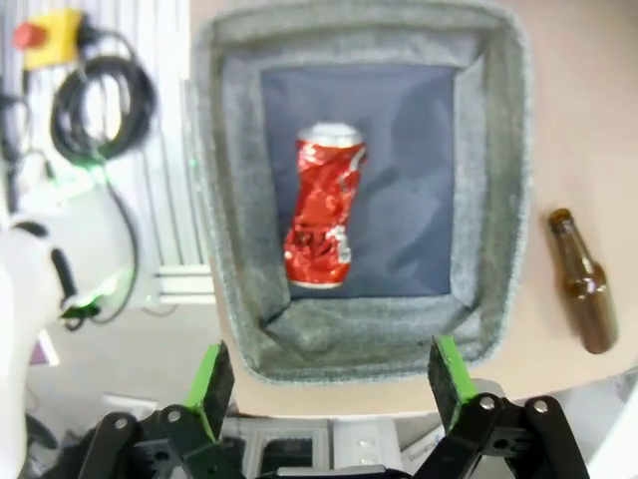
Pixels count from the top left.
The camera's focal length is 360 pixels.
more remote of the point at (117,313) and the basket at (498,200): point at (117,313)
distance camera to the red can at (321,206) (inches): 10.4
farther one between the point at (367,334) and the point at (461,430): point at (367,334)
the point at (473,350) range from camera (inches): 11.4
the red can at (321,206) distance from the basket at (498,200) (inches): 5.6
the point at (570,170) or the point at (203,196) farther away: point at (570,170)
